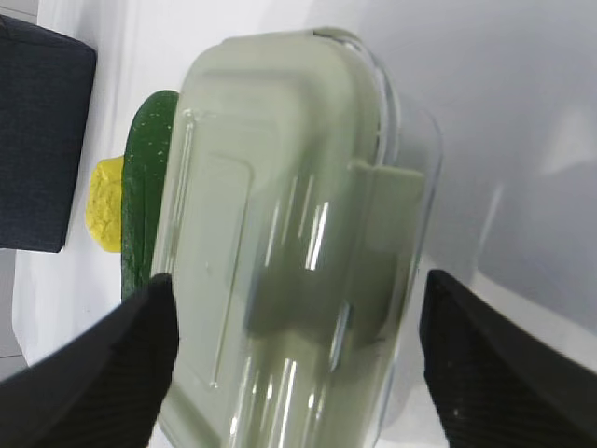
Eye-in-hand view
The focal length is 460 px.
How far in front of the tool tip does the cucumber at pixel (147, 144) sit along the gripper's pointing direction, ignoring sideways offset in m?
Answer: about 0.149 m
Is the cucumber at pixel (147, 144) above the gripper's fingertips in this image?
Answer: yes
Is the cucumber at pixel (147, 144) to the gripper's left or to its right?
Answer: left
